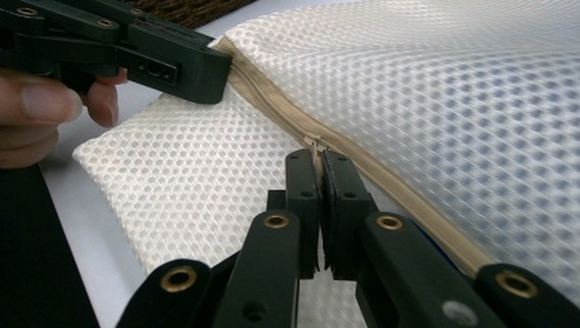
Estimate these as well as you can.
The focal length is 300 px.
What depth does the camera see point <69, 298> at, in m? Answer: 0.141 m
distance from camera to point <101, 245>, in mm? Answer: 153 mm
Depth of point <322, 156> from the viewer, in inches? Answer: 4.1 in
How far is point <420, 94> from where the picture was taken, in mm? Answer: 98 mm
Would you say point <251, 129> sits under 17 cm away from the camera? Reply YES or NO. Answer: YES
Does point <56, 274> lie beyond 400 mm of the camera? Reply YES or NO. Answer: NO
